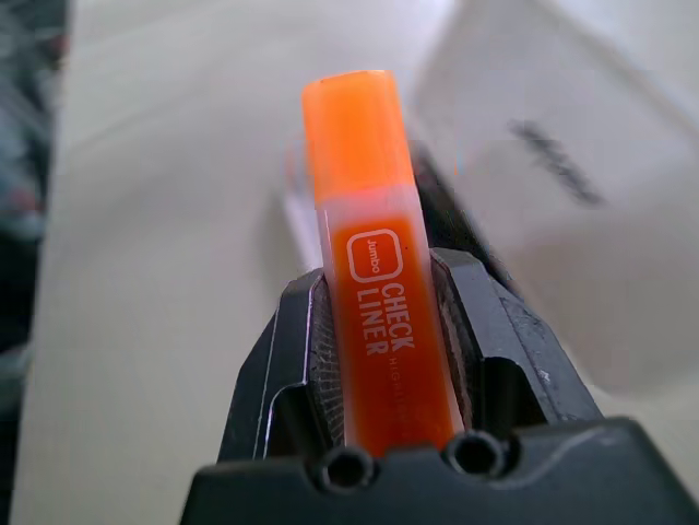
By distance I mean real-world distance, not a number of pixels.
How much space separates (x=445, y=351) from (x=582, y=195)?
0.12m

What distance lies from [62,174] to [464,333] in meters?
0.31

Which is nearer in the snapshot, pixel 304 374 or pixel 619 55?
pixel 304 374

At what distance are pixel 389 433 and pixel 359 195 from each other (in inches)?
2.00

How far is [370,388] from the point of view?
0.289 ft

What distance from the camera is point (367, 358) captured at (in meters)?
0.09

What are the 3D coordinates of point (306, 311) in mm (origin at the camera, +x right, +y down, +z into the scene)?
(-7, 9, 79)

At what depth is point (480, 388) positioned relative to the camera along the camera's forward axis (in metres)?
0.06

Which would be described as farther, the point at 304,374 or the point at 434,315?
the point at 434,315

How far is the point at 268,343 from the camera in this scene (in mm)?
72

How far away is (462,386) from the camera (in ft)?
0.24

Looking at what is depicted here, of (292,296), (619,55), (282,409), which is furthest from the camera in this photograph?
(619,55)

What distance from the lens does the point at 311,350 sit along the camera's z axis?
7.0 centimetres

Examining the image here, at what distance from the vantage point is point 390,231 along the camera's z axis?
0.308ft

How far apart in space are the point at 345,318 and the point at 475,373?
0.110 feet

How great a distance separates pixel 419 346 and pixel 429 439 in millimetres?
18

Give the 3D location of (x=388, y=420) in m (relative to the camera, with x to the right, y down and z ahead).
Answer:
(0.009, 0.032, 0.087)

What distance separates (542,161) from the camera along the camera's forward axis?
18.9cm

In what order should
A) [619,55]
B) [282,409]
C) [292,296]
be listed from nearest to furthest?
[282,409] → [292,296] → [619,55]

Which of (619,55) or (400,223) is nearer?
(400,223)

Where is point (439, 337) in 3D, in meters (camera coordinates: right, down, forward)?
(0.020, 0.016, 0.089)

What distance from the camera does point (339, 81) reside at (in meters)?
0.10

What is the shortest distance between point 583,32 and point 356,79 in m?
0.13
